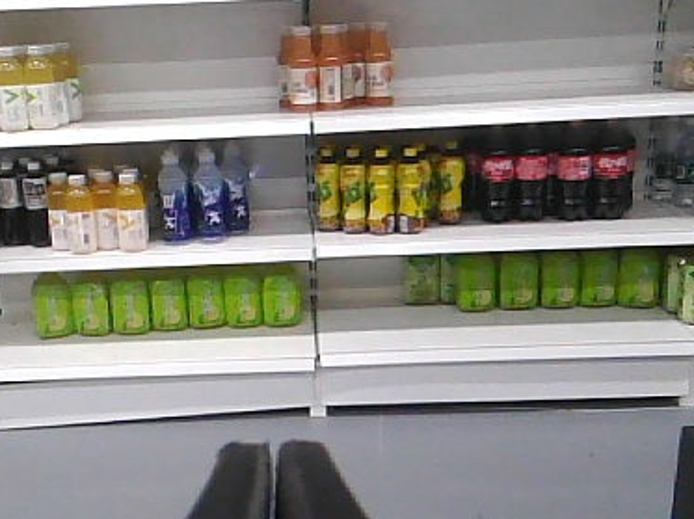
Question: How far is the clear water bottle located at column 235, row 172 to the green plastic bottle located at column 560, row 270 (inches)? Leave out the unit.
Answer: 34

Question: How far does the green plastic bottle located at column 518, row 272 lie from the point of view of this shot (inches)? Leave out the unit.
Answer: 92

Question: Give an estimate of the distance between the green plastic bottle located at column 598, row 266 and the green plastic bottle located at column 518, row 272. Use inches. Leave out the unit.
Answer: 8

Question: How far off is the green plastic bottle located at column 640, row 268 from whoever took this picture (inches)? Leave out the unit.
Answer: 91

